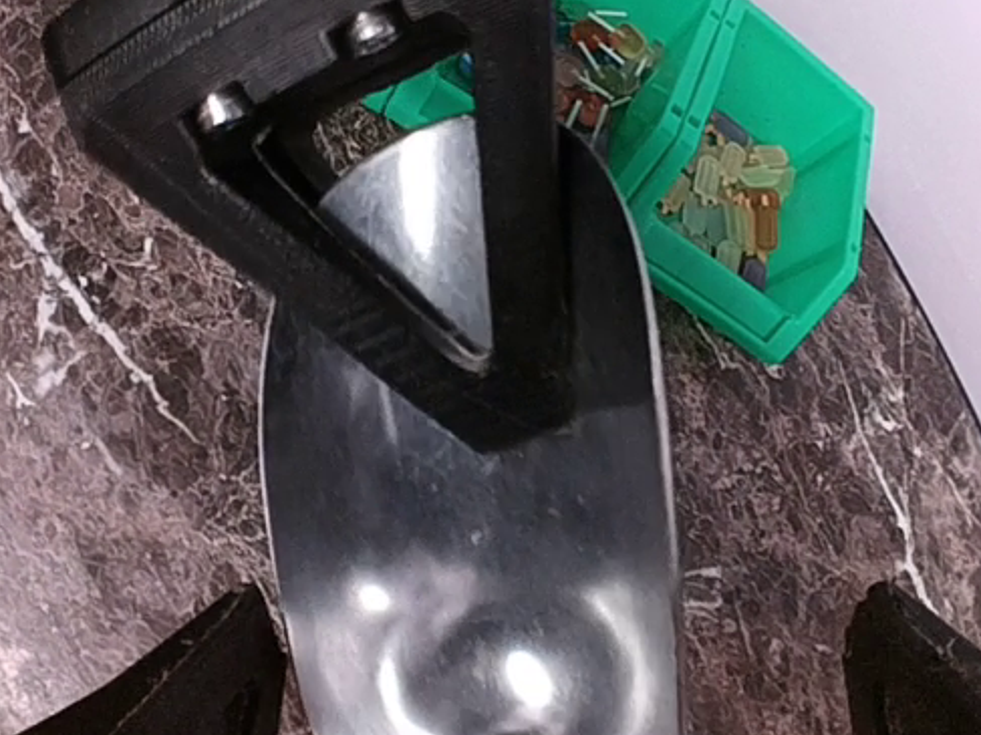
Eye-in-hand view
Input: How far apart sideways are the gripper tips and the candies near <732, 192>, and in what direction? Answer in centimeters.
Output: 10.3 centimeters right
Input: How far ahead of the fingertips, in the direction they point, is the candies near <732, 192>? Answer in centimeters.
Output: 33.5 centimeters
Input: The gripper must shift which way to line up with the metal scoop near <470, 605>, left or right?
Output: Left
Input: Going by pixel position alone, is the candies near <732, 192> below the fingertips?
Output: No
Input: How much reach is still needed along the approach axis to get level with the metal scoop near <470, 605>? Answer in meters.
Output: 0.011 meters
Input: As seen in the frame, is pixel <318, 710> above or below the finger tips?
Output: Below
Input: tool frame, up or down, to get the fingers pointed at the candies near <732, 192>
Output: Down
